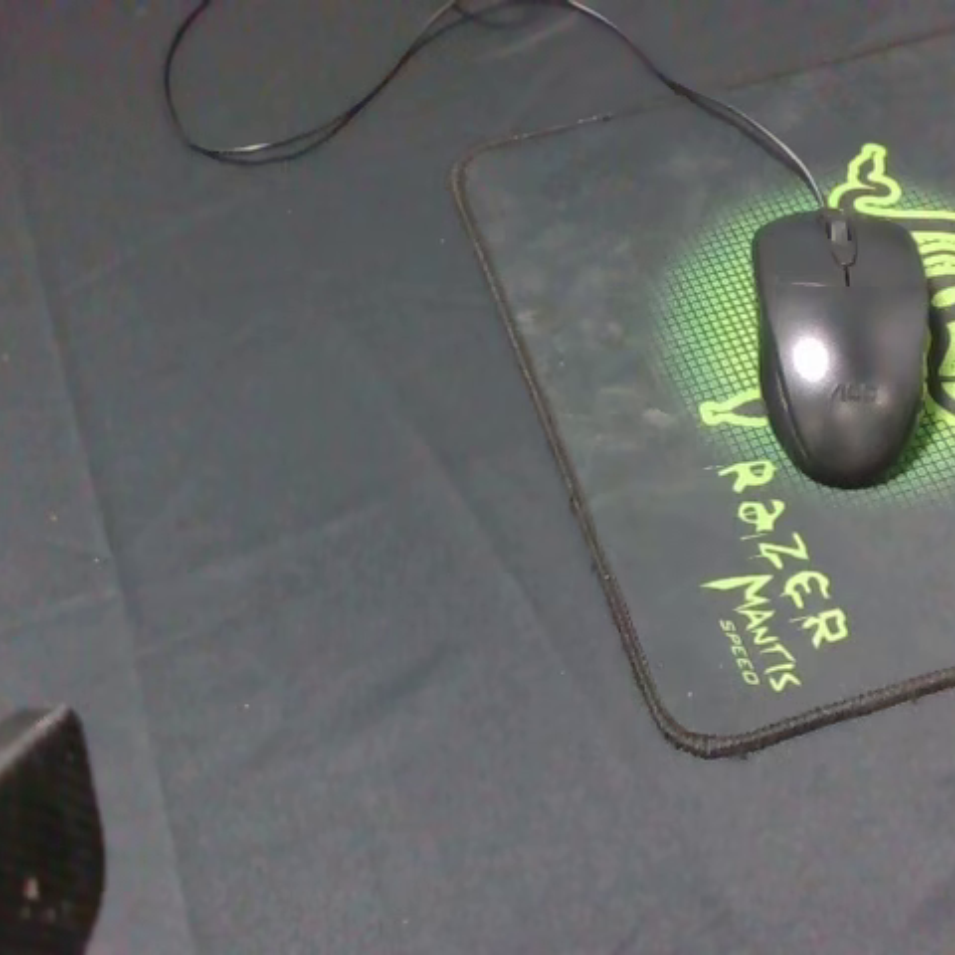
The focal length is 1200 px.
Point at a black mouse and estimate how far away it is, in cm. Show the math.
Position in the image: (844, 299)
Edges: (760, 353), (927, 343)
Size in the image = √((927 - 760)² + (353 - 343)²) = 167 px
True size ≈ 5.3 cm
Distance from the camera = focal length · true size / size in the image = 1200 · 5.3 / 167 = 38.1 cm
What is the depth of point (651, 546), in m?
0.396
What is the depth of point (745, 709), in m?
0.365
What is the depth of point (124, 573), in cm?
40.3
